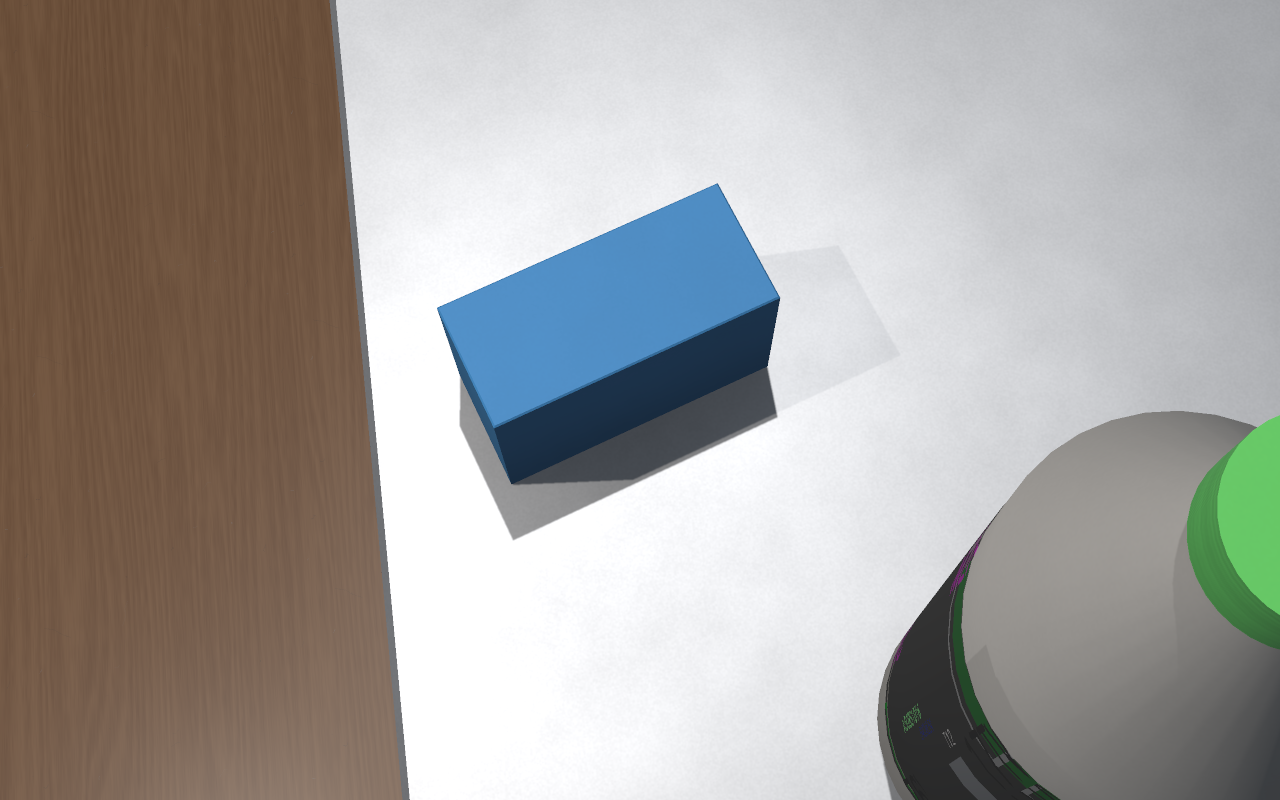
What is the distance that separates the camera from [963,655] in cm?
28.8

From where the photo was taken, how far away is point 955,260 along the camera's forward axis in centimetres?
43.8

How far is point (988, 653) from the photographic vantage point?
0.269m

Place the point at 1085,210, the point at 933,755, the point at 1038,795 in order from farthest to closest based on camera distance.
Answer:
the point at 1085,210
the point at 933,755
the point at 1038,795

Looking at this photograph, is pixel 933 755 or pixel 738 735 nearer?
pixel 933 755

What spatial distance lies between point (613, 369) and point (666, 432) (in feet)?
0.162

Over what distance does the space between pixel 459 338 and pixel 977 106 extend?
0.163m

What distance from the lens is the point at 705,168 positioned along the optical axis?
0.447m

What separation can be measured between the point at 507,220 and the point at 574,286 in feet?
0.212

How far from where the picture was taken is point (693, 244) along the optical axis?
38.8 centimetres

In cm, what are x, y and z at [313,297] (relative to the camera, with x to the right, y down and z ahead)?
(-21.3, -6.7, 109.8)

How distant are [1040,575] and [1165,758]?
0.032 metres

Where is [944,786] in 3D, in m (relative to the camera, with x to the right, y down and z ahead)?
(0.062, 0.079, 0.344)

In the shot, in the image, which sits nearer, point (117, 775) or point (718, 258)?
point (718, 258)

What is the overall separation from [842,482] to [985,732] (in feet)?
0.445

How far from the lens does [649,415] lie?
42.0 cm

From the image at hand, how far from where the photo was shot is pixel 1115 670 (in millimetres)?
247

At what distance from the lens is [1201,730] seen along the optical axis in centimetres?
24.4

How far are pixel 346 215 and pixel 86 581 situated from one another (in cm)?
28.7

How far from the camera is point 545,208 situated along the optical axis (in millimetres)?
443

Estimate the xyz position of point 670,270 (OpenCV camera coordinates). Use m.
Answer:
(0.007, -0.030, 0.386)

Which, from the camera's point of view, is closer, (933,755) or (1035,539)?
(1035,539)

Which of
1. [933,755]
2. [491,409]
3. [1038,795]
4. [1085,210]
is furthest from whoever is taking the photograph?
[1085,210]
